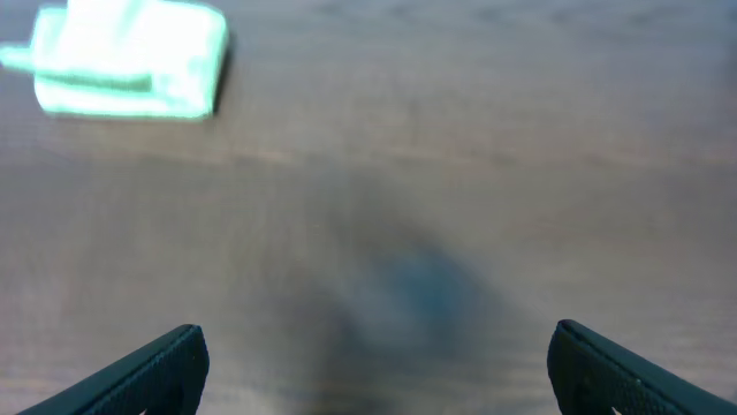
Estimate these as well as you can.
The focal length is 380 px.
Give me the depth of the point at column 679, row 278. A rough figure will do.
27 centimeters.
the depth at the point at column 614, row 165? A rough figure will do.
33 centimeters.
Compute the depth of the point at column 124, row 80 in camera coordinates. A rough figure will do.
32 centimeters.
